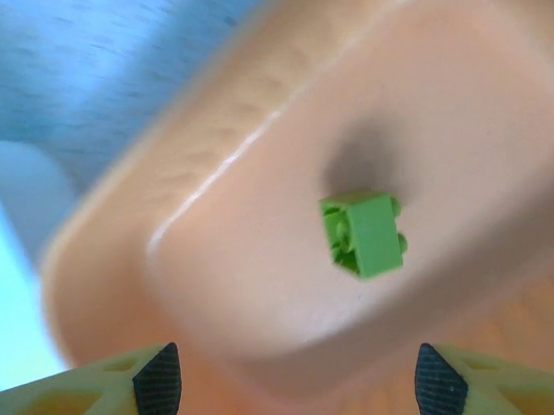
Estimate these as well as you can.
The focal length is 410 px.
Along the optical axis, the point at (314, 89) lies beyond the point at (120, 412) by 12.2 centimeters.
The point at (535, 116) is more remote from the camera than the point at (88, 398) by 9.5 centimeters.
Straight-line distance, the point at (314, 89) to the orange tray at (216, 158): 5.7 centimeters.
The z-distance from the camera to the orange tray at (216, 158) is 20.0 centimeters.
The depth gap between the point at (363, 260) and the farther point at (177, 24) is 4.0 centimeters.
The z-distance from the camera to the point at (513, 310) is 17.7 centimeters.
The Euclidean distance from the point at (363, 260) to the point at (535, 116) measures 9.4 centimeters.
